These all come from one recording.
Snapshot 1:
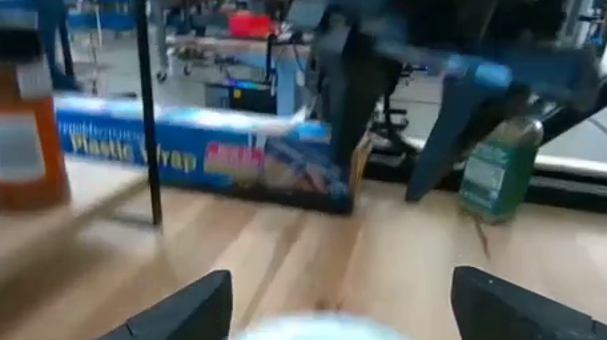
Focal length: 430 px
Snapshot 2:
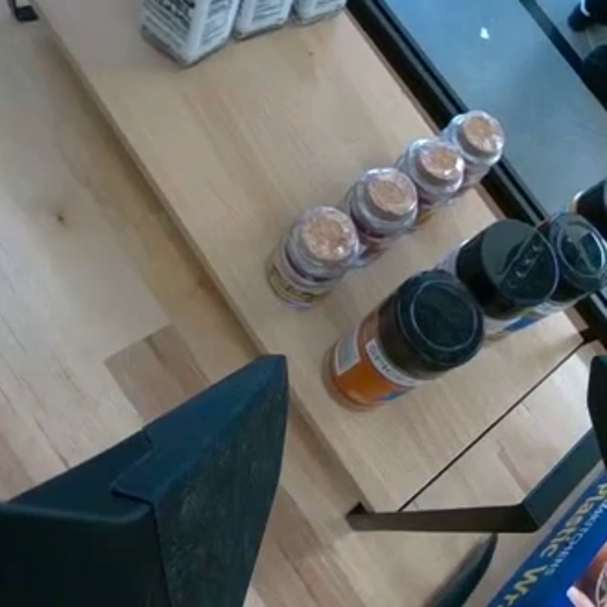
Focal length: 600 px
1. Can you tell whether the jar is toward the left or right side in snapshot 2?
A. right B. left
A
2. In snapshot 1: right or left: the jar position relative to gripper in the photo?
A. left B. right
A
